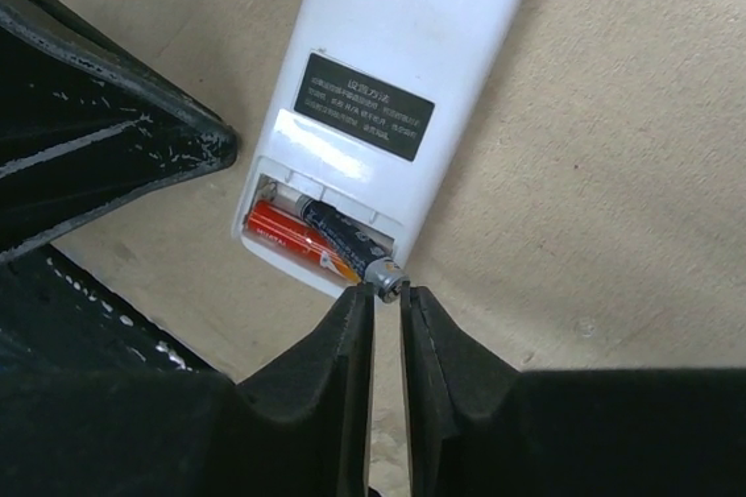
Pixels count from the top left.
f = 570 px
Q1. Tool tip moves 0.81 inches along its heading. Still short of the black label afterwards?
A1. Yes.

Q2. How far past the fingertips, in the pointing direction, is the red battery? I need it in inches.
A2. 1.2 inches.

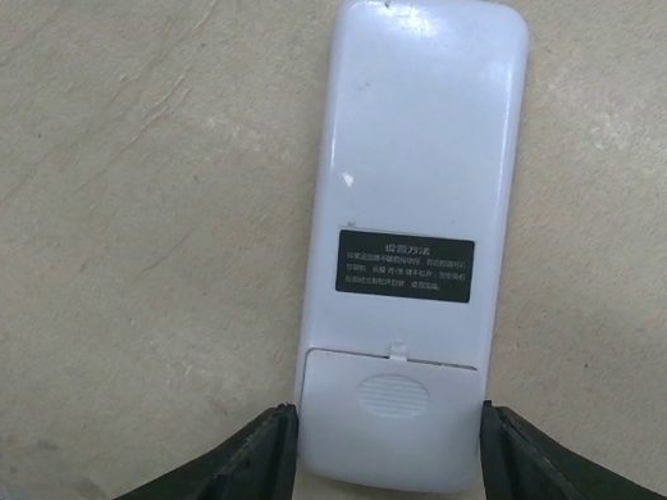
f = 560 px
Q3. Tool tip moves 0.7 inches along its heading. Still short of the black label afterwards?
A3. Yes.

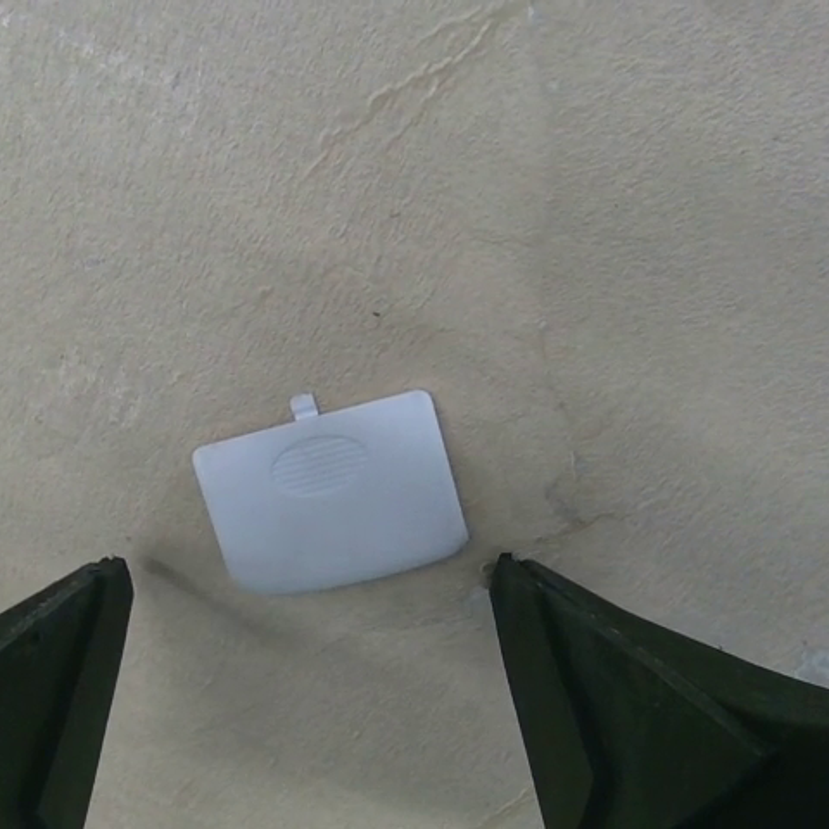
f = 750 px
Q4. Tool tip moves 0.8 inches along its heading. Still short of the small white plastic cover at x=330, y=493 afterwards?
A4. No.

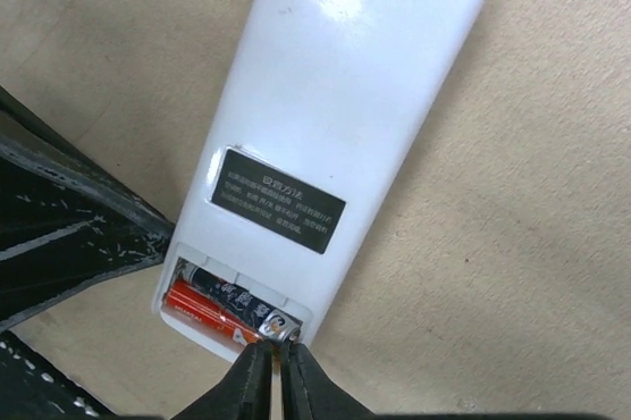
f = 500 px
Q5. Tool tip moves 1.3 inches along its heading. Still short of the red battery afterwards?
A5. No.

